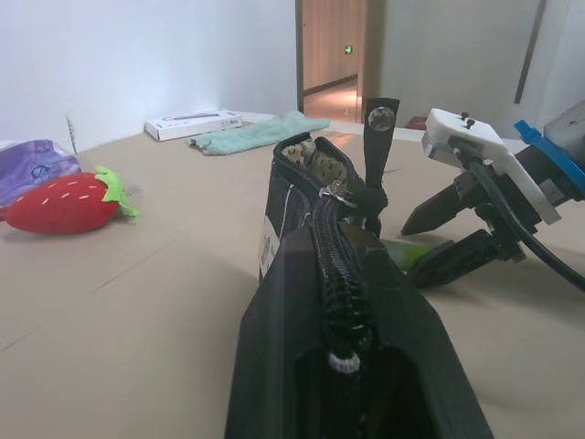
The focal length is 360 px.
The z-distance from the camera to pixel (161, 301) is 276 millimetres.
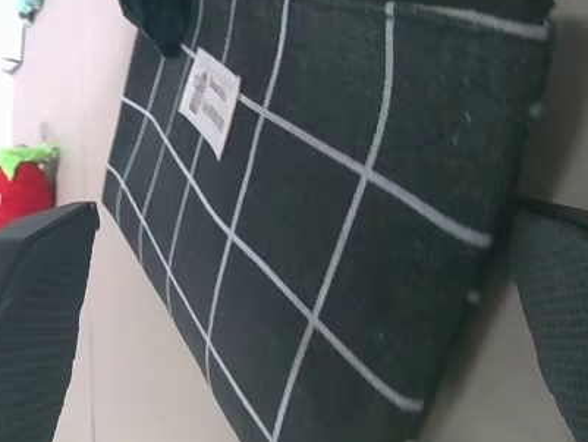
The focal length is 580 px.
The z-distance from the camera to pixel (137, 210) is 238 millimetres.
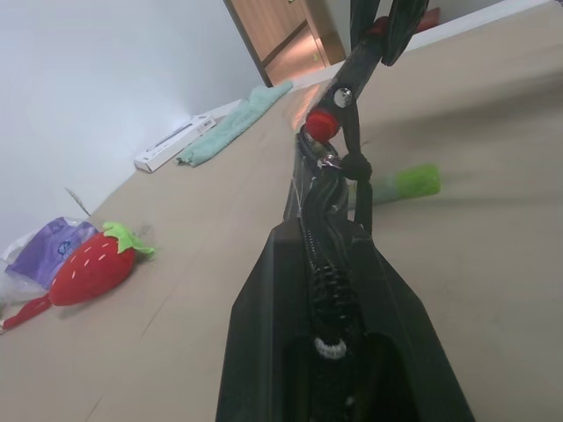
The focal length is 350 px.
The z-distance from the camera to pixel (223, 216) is 406 millimetres.
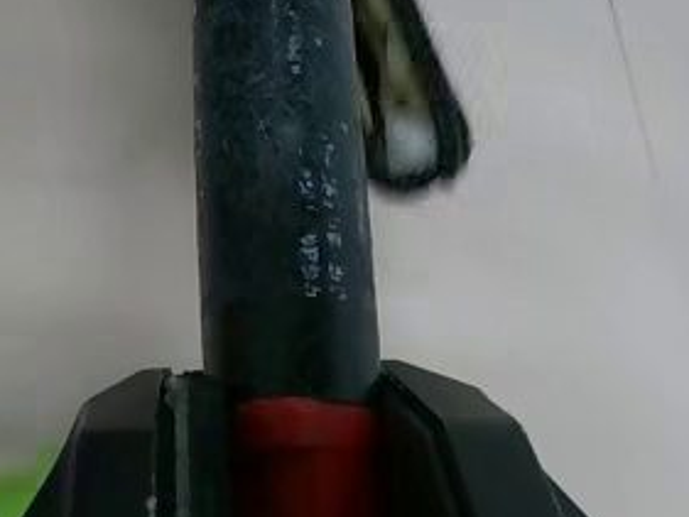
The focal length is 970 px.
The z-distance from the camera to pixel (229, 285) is 94 millimetres.
